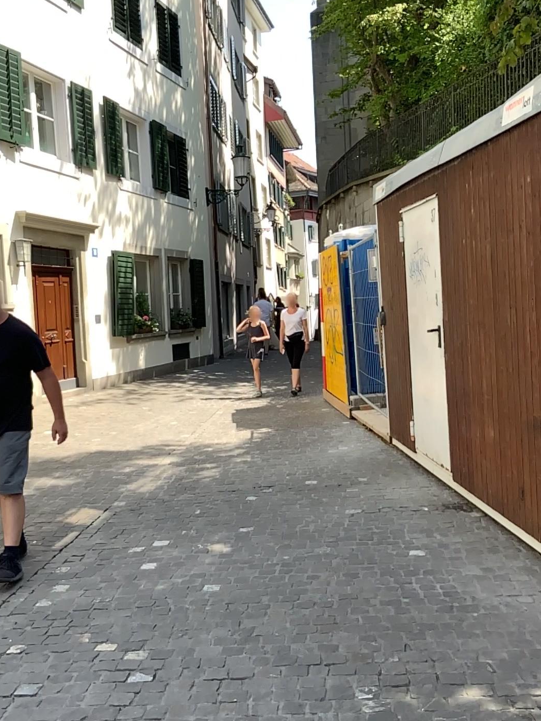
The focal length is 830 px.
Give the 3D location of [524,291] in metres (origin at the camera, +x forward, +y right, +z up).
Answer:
(4.44, 1.35, 0.37)

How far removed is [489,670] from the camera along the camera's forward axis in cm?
322

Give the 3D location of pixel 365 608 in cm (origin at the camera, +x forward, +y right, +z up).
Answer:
(397, 46, -120)

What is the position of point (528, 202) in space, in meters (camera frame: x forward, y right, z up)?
(4.30, 1.33, 0.81)

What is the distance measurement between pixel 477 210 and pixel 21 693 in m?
3.50

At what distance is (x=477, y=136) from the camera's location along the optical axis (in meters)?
4.45

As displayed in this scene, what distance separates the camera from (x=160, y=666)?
3.48 meters

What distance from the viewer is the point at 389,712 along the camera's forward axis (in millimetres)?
2956

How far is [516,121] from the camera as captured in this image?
416cm

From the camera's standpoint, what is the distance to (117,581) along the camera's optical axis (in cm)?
458

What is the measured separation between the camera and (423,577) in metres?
4.32

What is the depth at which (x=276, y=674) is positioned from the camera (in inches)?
131

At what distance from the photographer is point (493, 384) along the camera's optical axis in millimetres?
4906
